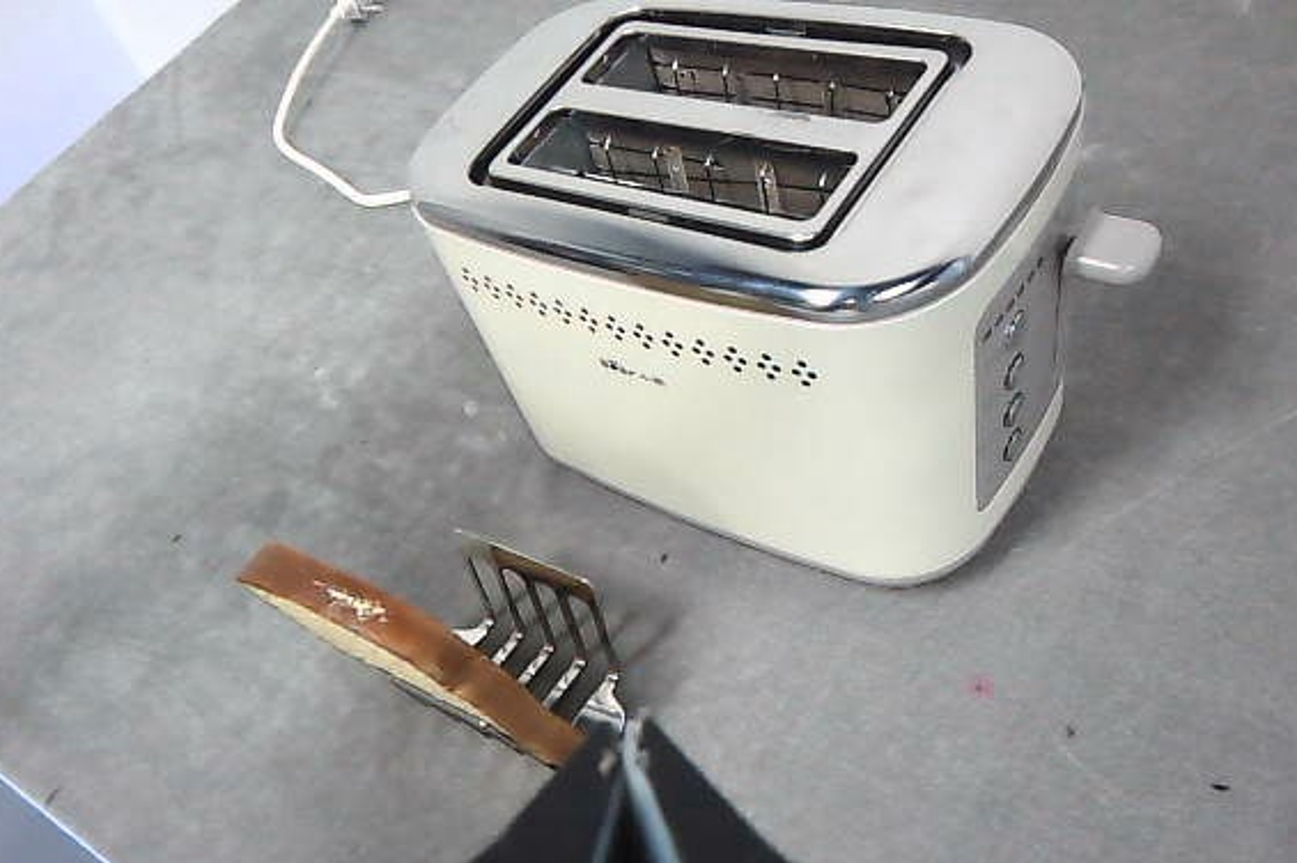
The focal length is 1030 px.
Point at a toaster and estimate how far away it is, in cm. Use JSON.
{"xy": [770, 345], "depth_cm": 35.3}
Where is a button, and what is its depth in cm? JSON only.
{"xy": [1114, 244], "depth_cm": 36.7}
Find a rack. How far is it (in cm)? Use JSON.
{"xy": [542, 623], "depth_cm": 49.5}
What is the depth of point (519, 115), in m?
0.43
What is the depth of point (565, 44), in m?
0.45
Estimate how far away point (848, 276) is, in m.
0.33
